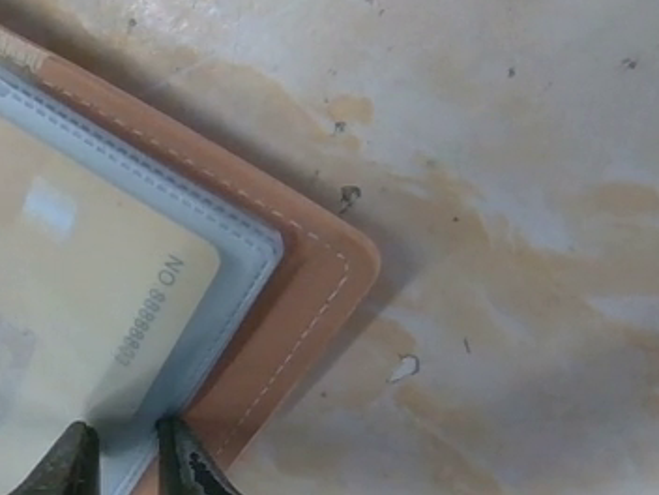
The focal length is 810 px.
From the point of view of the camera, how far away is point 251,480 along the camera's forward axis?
0.495 feet

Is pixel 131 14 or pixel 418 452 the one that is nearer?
pixel 131 14

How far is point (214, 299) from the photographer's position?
12.3 centimetres

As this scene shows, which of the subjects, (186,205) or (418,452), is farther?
(418,452)

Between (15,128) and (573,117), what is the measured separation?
3.06 inches

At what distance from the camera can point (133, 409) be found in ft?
0.445

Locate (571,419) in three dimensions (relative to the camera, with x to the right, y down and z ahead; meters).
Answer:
(0.037, 0.027, 0.135)

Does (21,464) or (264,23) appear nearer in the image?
(264,23)

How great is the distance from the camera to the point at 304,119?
0.402 feet

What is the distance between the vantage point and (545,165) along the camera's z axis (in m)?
0.120

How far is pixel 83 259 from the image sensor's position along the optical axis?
0.409ft

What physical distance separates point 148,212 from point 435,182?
42 millimetres

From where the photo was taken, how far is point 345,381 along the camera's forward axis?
0.455 ft

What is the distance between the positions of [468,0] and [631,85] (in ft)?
0.075

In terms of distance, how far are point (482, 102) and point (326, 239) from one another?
2.8 cm

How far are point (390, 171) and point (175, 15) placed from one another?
0.127ft

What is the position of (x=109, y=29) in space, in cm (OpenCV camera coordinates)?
(-3.3, -3.3, 12.1)

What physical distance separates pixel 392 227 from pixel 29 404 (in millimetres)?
72

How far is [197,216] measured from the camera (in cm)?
11.8

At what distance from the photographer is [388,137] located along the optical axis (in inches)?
4.78

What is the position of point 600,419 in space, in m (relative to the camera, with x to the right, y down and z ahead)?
(0.041, 0.027, 0.134)
